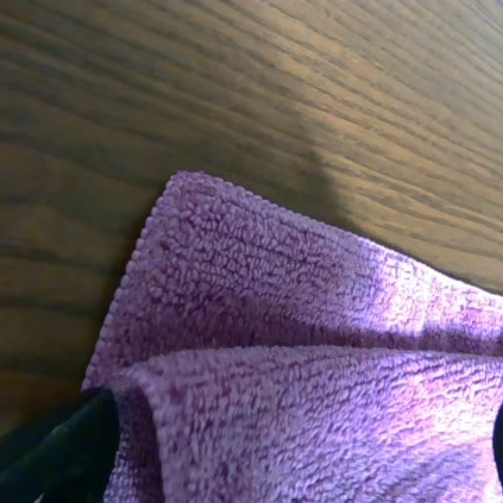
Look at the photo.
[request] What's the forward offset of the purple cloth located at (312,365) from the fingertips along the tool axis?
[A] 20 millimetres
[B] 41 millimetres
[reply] A
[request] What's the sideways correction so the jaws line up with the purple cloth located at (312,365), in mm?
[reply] right by 4 millimetres
